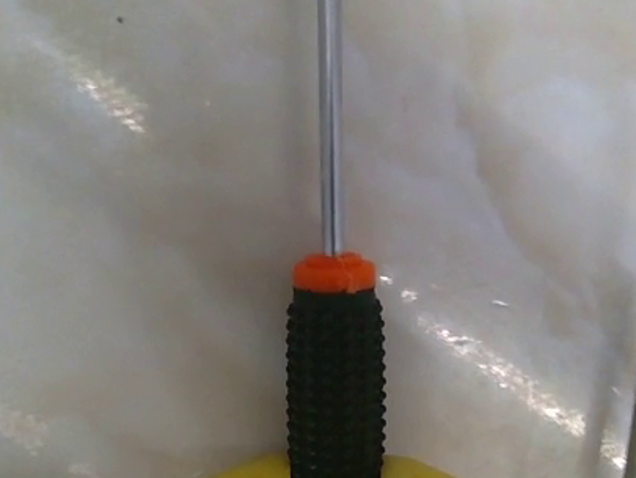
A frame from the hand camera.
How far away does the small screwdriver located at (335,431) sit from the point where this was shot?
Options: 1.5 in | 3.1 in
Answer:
3.1 in
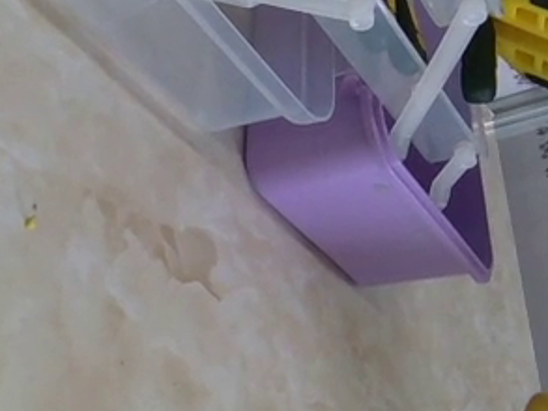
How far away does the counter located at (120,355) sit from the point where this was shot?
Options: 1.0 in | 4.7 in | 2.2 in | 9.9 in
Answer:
9.9 in
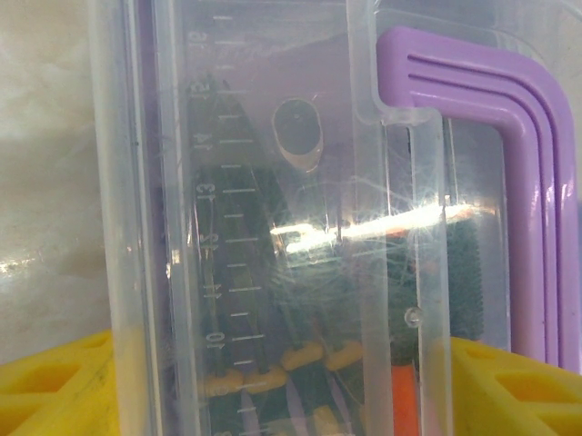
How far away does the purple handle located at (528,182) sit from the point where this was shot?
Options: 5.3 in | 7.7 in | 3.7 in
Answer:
3.7 in
